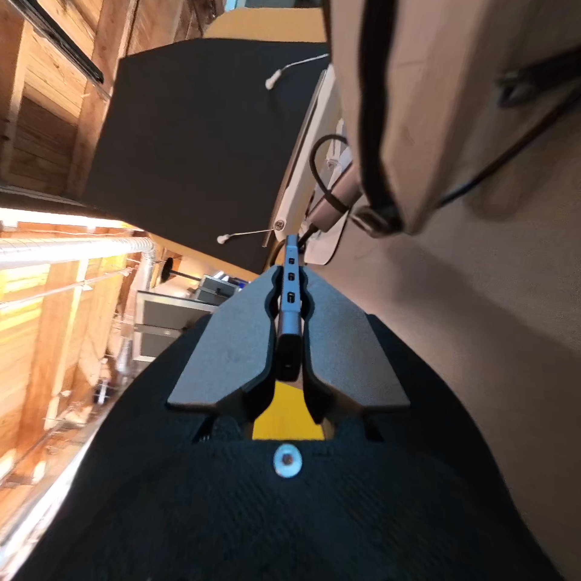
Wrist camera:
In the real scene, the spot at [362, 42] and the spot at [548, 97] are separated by 5 inches, point to point.
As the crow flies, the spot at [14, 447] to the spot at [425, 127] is 254 inches.
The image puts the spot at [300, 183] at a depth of 11 inches.
